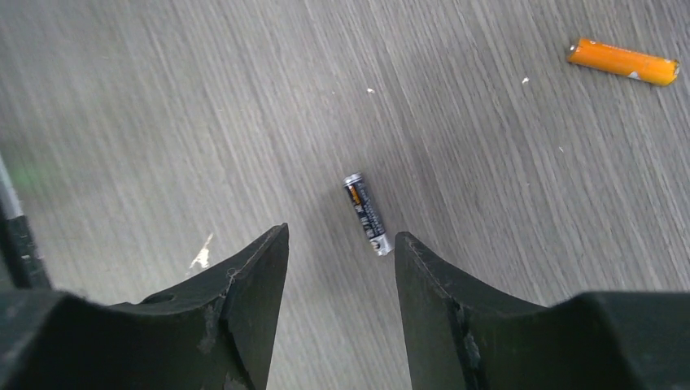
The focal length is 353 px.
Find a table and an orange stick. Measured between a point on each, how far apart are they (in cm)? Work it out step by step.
Table: at (163, 98), depth: about 18.9 cm
Orange stick: at (621, 62), depth: about 15.1 cm
Offset in the image plane: about 21.9 cm
Depth offset = 18.9 - 15.1 = 3.8 cm
Straight-line distance = sqrt(offset in the image plane^2 + depth offset^2) = sqrt(21.9^2 + 3.8^2) = 22.2 cm
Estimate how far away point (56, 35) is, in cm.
19.5
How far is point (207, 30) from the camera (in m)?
0.183
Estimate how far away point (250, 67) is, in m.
0.182
